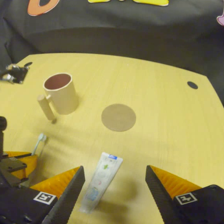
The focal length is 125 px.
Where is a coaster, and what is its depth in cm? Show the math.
Location: (118, 117)
Opposite edges: (101, 117), (136, 117)
Size in the image = 136 - 101 = 35 px
Actual size: about 9.1 cm
Depth = focal length * actual size / size in the image = 125 * 9.1 / 35 = 32.5 cm
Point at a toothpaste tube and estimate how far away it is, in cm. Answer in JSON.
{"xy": [100, 182], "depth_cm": 20.5}
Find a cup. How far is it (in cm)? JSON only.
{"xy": [60, 92], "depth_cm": 25.7}
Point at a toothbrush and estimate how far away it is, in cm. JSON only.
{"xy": [41, 138], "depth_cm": 24.9}
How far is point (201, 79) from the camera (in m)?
0.501
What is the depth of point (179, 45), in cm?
43.2
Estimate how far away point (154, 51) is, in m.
0.506
